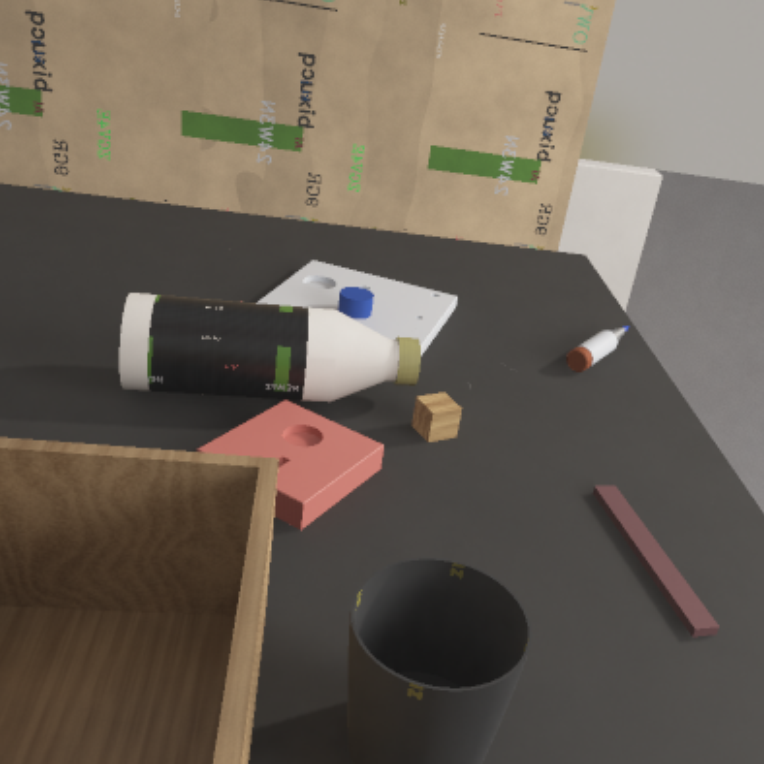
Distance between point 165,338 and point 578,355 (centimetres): 29.2 cm
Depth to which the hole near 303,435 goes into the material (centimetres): 0.5 cm
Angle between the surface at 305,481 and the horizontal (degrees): 0°
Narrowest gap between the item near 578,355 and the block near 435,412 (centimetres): 13.7 cm
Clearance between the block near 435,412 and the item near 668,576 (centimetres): 8.9 cm
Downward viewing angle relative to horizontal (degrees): 28°
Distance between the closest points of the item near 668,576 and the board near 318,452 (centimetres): 12.3 cm
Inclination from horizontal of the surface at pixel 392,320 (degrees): 0°
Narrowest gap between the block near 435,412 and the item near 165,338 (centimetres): 1.4 cm
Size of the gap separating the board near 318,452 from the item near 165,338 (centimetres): 0.9 cm
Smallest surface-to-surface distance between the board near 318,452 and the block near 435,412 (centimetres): 4.3 cm
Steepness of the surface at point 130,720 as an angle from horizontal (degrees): 0°
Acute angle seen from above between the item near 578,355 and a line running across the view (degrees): 52°
